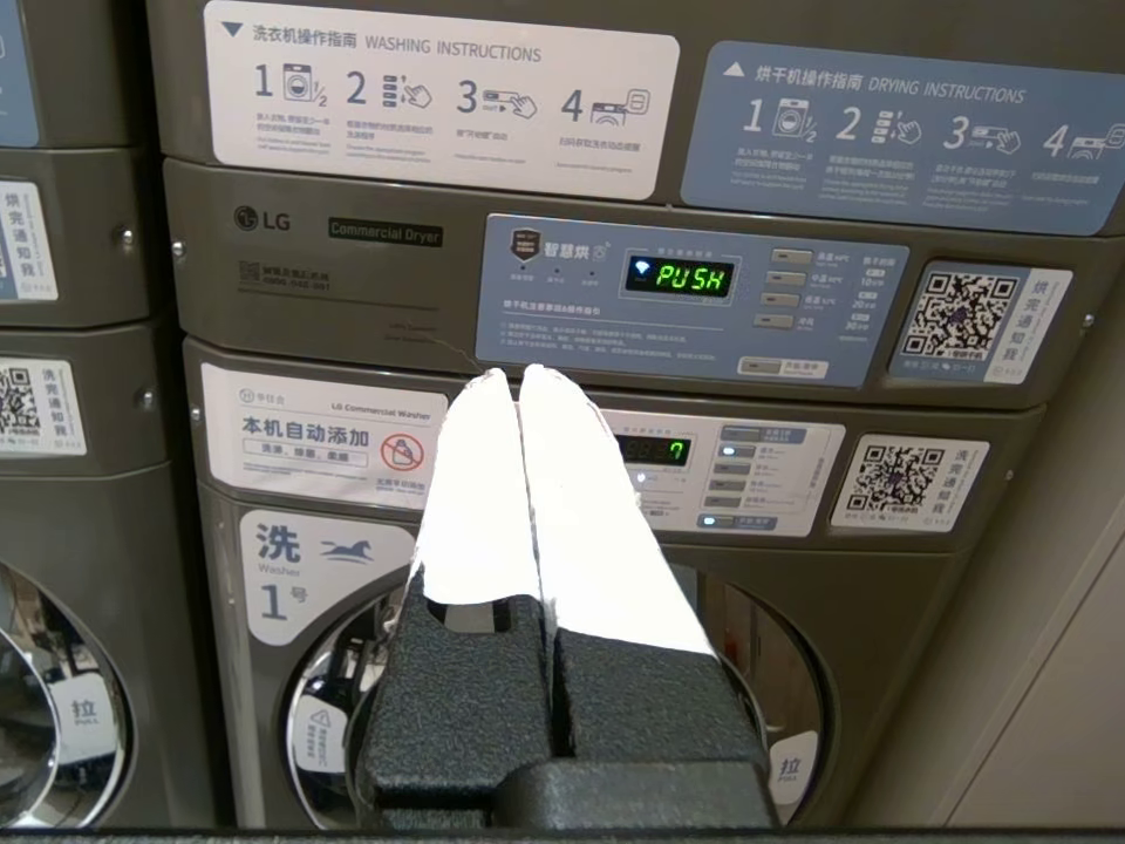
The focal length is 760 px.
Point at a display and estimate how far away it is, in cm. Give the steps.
Pixel: (655, 273)
Endpoints: (627, 272), (733, 281)
Size in pixels = √((733 - 627)² + (281 - 272)²) = 106 px
True size ≈ 7.0 cm
Distance = focal length × true size / size in pixels = 760 × 7.0 / 106 = 50.2 cm
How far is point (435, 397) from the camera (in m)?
0.553
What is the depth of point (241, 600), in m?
0.666
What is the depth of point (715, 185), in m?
0.472
